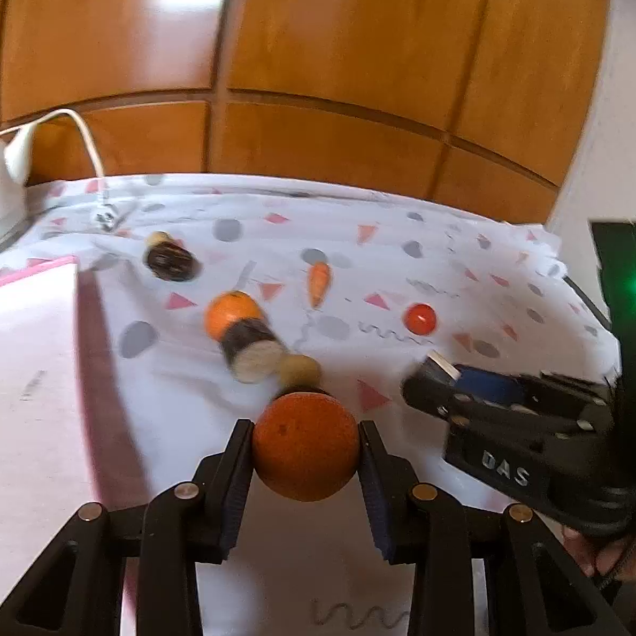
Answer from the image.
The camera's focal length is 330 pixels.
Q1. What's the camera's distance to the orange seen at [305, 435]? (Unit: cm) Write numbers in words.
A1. Ten centimetres.

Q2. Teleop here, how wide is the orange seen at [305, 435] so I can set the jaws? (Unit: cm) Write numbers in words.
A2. Four centimetres.

